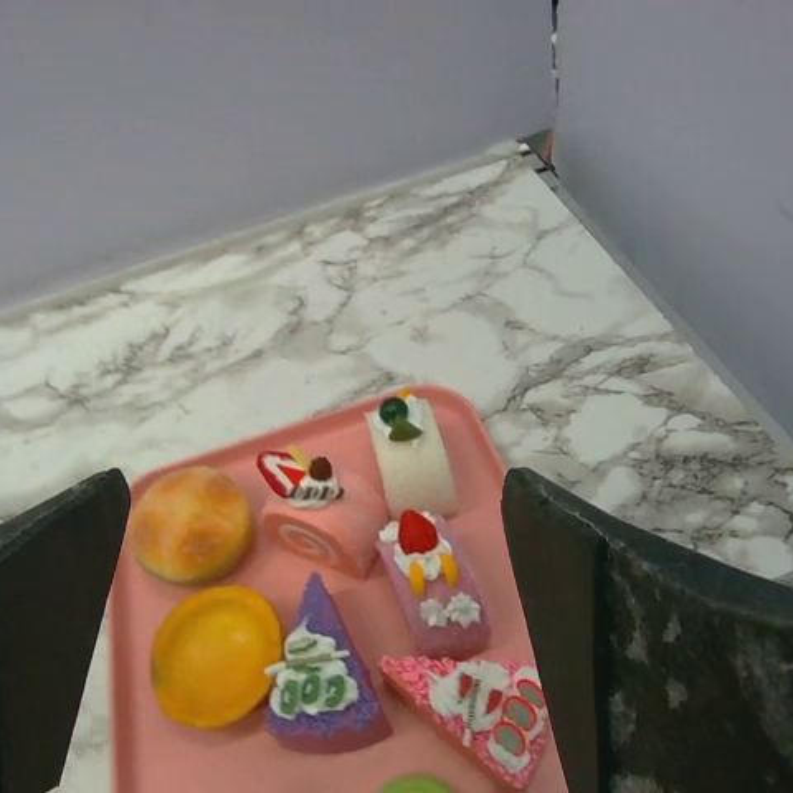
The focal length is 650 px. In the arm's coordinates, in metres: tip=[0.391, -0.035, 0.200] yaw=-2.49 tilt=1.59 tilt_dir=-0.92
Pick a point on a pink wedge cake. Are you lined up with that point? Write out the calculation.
Pink wedge cake: pixel (486, 706)
Going straight down, the gripper lands at: (402, 716)
Offset right in the image ~ 0.035 m
Offset up in the image ~ -0.008 m
Image right, in the arm's axes = (cos(yaw), sin(yaw)) = (cos(-2.49), sin(-2.49)) = (-0.795, -0.606)
Image up, in the arm's axes = (-sin(yaw), cos(yaw)) = (0.606, -0.795)
Move = offset right * image right + offset up * image up = 0.035 * (-0.795, -0.606) + (-0.008) * (0.606, -0.795) = (-0.033, -0.015) m
Target = tip + move = (0.391, -0.035) + (-0.033, -0.015) = (0.358, -0.050) m
Length of the move = sqrt((-0.033)**2 + (-0.015)**2) = 0.036 m
Lined up (within 0.02 m)? 0.036 >= 0.02, so no
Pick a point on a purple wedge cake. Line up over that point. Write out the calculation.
Purple wedge cake: pixel (324, 709)
Going straight down, the gripper lands at: (402, 716)
Offset right in the image ~ -0.028 m
Offset up in the image ~ -0.005 m
Image right, in the arm's axes = (cos(yaw), sin(yaw)) = (cos(-2.49), sin(-2.49)) = (-0.795, -0.606)
Image up, in the arm's axes = (-sin(yaw), cos(yaw)) = (0.606, -0.795)
Move = offset right * image right + offset up * image up = -0.028 * (-0.795, -0.606) + (-0.005) * (0.606, -0.795) = (0.019, 0.021) m
Target = tip + move = (0.391, -0.035) + (0.019, 0.021) = (0.410, -0.014) m
Length of the move = sqrt(0.019**2 + 0.021**2) = 0.028 m
Lined up before moving (within 0.02 m)? 0.028 >= 0.02, so no
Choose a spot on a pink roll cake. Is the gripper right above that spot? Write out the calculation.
Pink roll cake: pixel (432, 574)
Going straight down, the gripper lands at: (402, 716)
Offset right in the image ~ 0.021 m
Offset up in the image ~ 0.041 m
Image right, in the arm's axes = (cos(yaw), sin(yaw)) = (cos(-2.49), sin(-2.49)) = (-0.795, -0.606)
Image up, in the arm's axes = (-sin(yaw), cos(yaw)) = (0.606, -0.795)
Move = offset right * image right + offset up * image up = 0.021 * (-0.795, -0.606) + 0.041 * (0.606, -0.795) = (0.008, -0.045) m
Target = tip + move = (0.391, -0.035) + (0.008, -0.045) = (0.399, -0.080) m
Length of the move = sqrt(0.008**2 + (-0.045)**2) = 0.046 m
Lined up (within 0.02 m)? 0.046 >= 0.02, so no
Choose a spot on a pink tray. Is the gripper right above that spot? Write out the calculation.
Pink tray: pixel (162, 755)
Going straight down, the gripper lands at: (402, 716)
Offset right in the image ~ -0.110 m
Offset up in the image ~ -0.011 m
Image right, in the arm's axes = (cos(yaw), sin(yaw)) = (cos(-2.49), sin(-2.49)) = (-0.795, -0.606)
Image up, in the arm's axes = (-sin(yaw), cos(yaw)) = (0.606, -0.795)
Move = offset right * image right + offset up * image up = -0.110 * (-0.795, -0.606) + (-0.011) * (0.606, -0.795) = (0.081, 0.075) m
Target = tip + move = (0.391, -0.035) + (0.081, 0.075) = (0.472, 0.040) m
Length of the move = sqrt(0.081**2 + 0.075**2) = 0.110 m
Lined up (within 0.02 m)? 0.110 >= 0.02, so no
